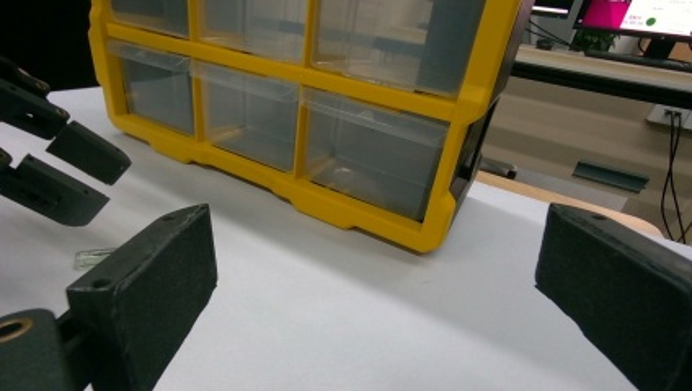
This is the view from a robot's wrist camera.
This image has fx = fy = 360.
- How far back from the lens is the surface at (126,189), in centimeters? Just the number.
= 30.6
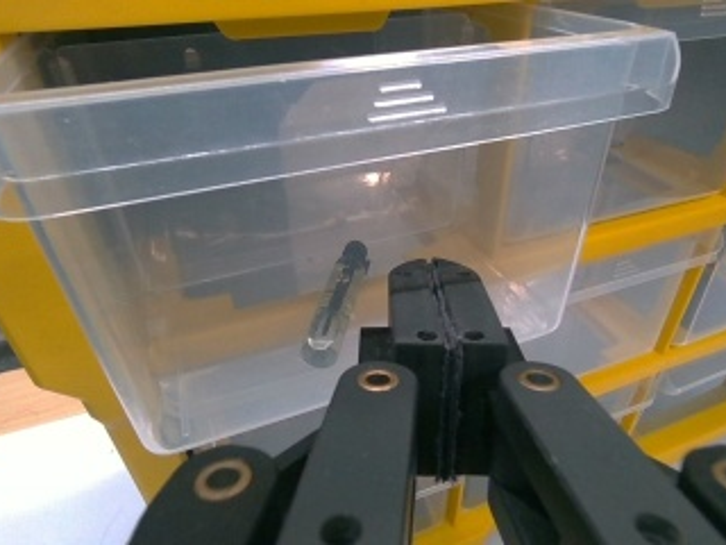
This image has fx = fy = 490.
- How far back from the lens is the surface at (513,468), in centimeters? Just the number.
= 7.4
